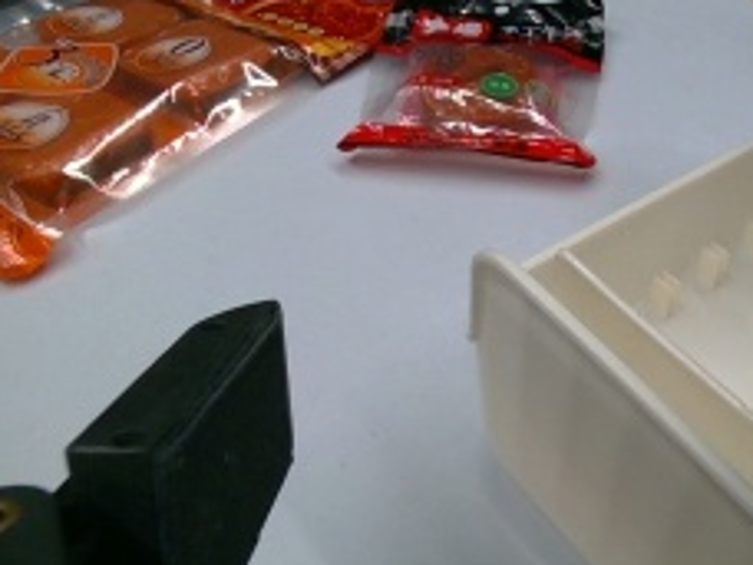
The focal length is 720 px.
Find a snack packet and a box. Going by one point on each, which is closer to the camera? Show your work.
Snack packet: at (483, 84), depth ≈ 32.6 cm
Box: at (642, 328), depth ≈ 16.9 cm
Compare the depths: 16.9 < 32.6
Answer: box
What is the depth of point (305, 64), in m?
0.36
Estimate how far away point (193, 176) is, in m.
0.31
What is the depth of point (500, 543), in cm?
19.6
